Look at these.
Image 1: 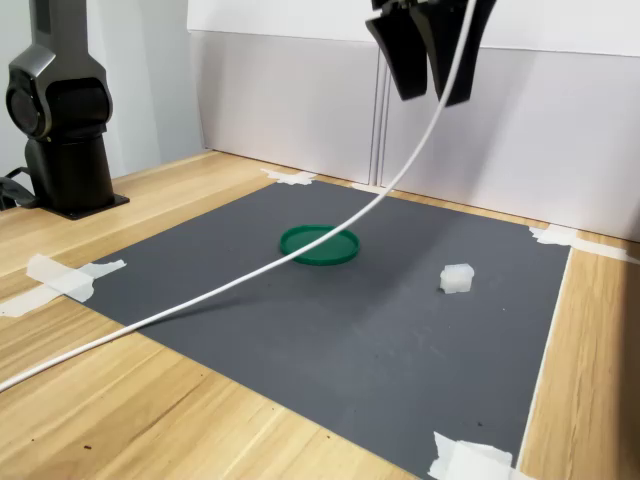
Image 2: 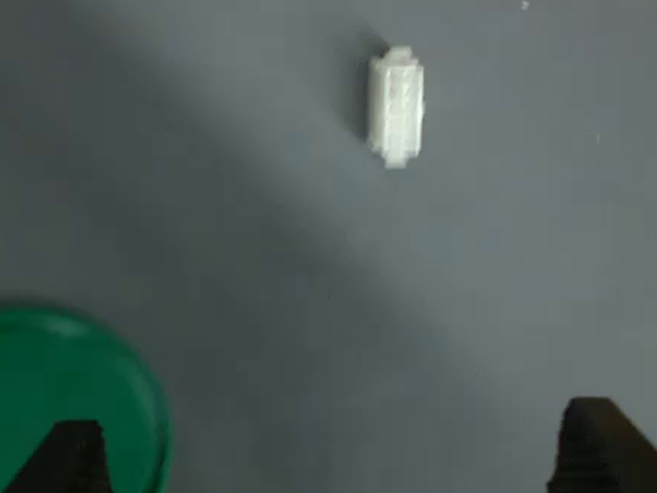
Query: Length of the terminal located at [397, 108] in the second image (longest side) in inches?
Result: 1.3 in end to end.
